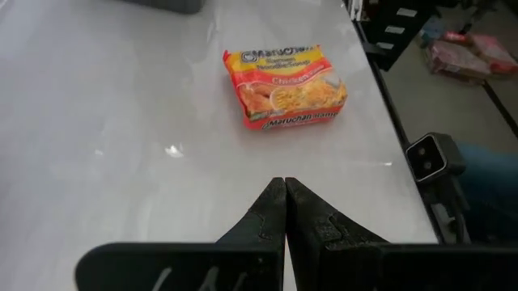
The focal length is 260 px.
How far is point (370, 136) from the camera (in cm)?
32.3
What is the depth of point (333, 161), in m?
0.30
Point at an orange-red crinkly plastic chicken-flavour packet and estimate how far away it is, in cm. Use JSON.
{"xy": [288, 85], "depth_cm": 30.1}
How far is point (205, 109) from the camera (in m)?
0.30
